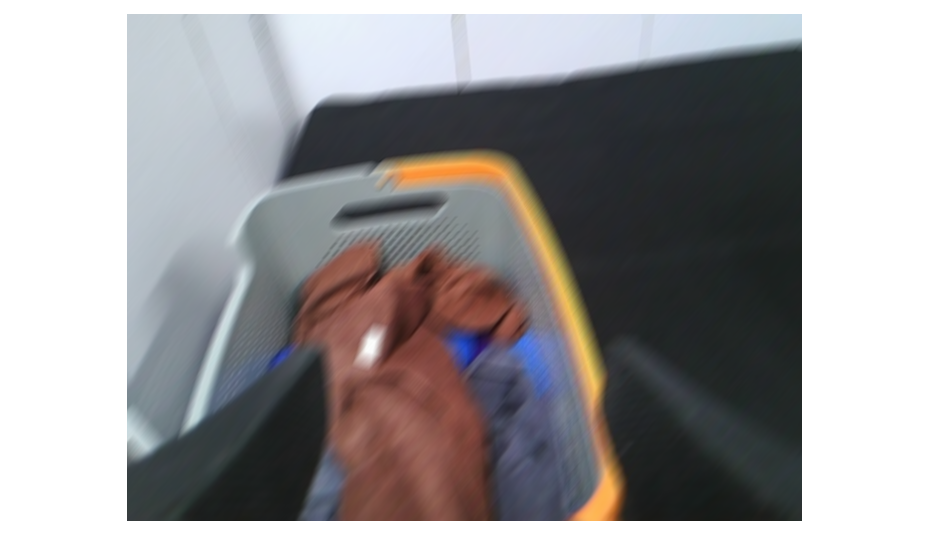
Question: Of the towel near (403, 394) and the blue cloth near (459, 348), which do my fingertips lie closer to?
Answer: towel

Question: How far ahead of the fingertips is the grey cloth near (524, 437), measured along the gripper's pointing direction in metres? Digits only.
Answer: 0.213

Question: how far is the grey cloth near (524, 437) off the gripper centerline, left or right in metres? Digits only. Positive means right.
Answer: +0.049

